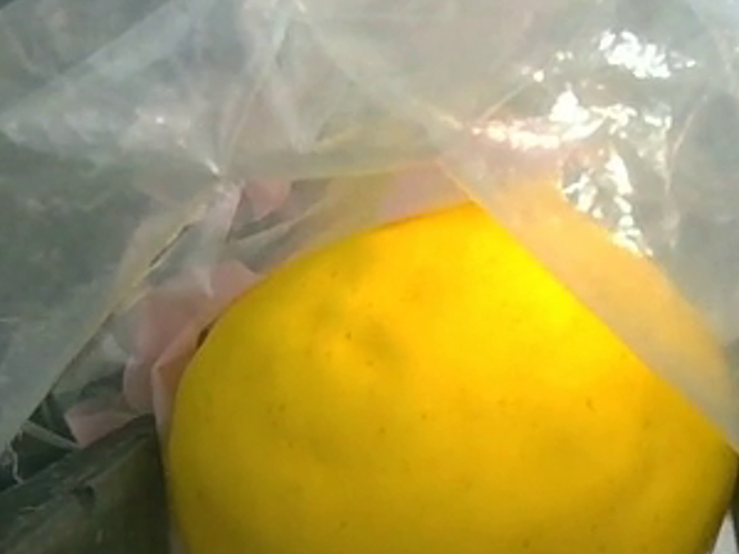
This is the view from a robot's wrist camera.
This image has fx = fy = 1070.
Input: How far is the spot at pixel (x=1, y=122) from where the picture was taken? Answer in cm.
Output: It's about 12 cm away.
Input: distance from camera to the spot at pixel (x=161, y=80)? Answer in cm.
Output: Estimated at 12 cm.
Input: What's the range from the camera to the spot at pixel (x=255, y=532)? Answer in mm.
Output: 117 mm, roughly.
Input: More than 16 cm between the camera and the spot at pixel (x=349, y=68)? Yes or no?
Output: no
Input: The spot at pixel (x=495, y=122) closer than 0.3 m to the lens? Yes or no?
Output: yes
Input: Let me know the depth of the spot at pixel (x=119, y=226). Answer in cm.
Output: Somewhere near 12 cm.
